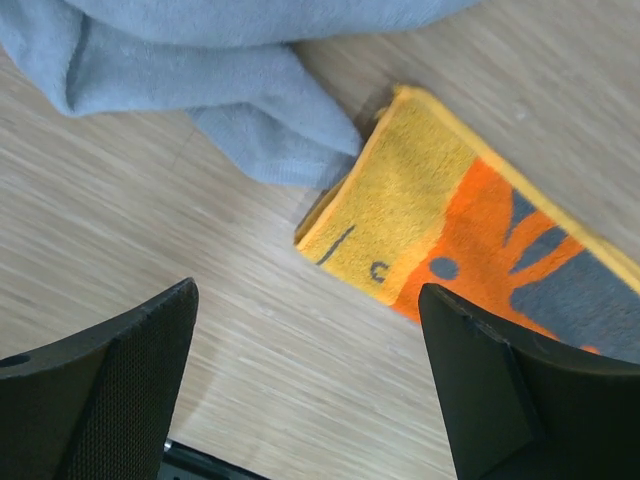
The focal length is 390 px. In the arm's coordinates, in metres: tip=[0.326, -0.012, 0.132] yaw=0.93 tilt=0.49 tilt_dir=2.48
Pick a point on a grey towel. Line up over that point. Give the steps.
Grey towel: at (214, 59)
Going straight down, the gripper lands at: (311, 201)
Offset right in the picture ≈ -0.049 m
Offset up in the picture ≈ 0.084 m
Picture right, in the arm's axes = (cos(yaw), sin(yaw)) = (cos(0.93), sin(0.93)) = (0.598, 0.802)
Picture up, in the arm's axes = (-sin(yaw), cos(yaw)) = (-0.802, 0.598)
Move = offset right × picture right + offset up × picture up = -0.049 × (0.598, 0.802) + 0.084 × (-0.802, 0.598) = (-0.097, 0.011) m
Target = tip + move = (0.326, -0.012) + (-0.097, 0.011) = (0.229, -0.001) m
Distance to move = √((-0.097)² + 0.011²) = 0.098 m
Lined up before the move (within 0.02 m)? 0.098 ≥ 0.02, so no
